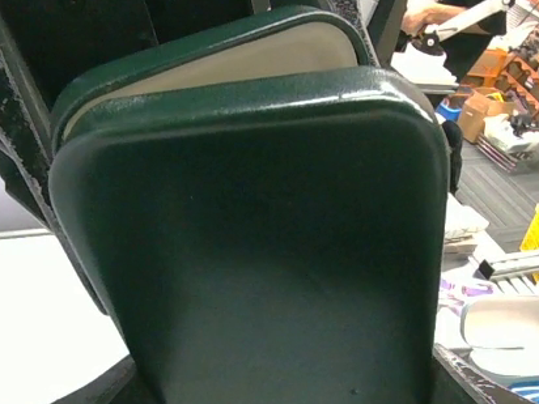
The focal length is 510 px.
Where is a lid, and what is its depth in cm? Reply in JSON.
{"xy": [493, 320], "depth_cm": 74.3}
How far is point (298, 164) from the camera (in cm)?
8.3
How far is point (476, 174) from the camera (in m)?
3.012
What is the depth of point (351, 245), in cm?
9.3
